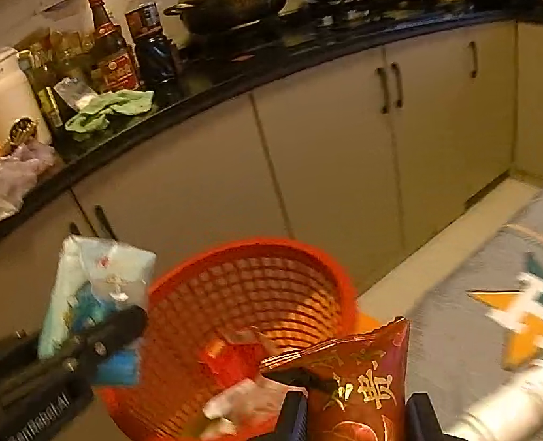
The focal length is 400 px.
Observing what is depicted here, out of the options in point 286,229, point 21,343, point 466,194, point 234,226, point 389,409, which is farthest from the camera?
point 466,194

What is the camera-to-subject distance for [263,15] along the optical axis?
98.1 centimetres

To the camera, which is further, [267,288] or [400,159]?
[400,159]

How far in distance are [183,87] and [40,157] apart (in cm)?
32.8

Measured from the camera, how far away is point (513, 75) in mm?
1306

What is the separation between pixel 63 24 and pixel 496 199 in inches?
66.07

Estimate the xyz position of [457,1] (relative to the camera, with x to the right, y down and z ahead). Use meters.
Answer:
(0.680, -0.940, 1.340)

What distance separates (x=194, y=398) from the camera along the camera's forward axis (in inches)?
14.71

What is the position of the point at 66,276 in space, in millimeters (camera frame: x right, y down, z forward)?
(-107, 23, 186)

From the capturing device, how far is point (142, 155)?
2.347 ft

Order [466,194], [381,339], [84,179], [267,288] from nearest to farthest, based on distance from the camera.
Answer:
[381,339] < [267,288] < [84,179] < [466,194]

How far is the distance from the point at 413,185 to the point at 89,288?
1.15 metres

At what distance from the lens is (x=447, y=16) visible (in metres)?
1.03

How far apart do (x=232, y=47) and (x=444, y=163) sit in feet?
2.54

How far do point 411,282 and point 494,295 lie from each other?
1.05 metres

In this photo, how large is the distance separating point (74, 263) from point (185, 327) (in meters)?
0.21

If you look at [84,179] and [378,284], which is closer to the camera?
[84,179]

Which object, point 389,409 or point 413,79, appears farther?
point 413,79

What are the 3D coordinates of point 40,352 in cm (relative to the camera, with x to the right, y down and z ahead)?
(-12.7, 6.1, 18.1)

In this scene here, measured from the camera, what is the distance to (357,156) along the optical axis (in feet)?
3.36

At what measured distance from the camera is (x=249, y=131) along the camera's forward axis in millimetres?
827

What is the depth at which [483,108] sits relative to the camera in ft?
4.18

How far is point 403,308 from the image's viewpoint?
115.9 cm
